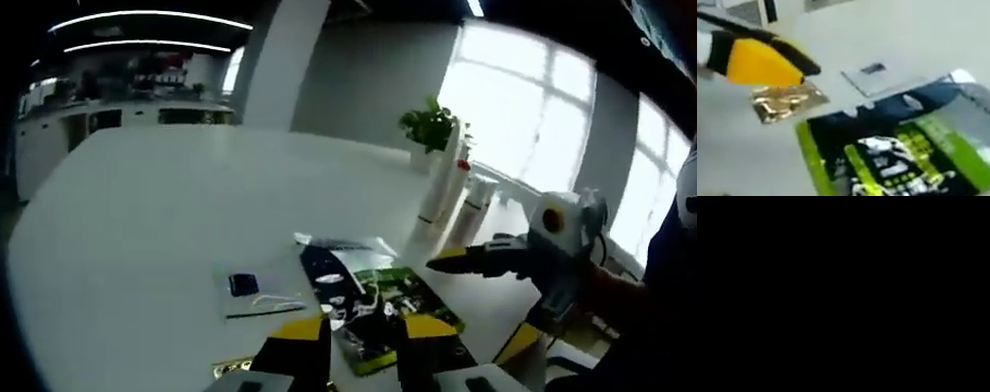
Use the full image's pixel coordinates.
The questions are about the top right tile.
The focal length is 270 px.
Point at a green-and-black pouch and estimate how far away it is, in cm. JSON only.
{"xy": [910, 158], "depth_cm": 16.6}
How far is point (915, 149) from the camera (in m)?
0.17
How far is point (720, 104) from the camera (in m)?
0.24
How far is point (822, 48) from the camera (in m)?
0.36
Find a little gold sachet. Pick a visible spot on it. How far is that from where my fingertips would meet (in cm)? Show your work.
Where the fingertips would meet: pixel (892, 192), depth: about 12.8 cm
Little gold sachet: pixel (784, 101), depth: about 23.9 cm
Ahead = object depth - fingertip depth = 23.9 - 12.8 = 11.1 cm
Right of the fingertips: about -9.0 cm
Down from the fingertips: about -3.8 cm
Distance = sqrt(ahead^2 + right^2 + down^2) = sqrt(11.1^2 + (-9.0)^2 + (-3.8)^2) = 14.8 cm
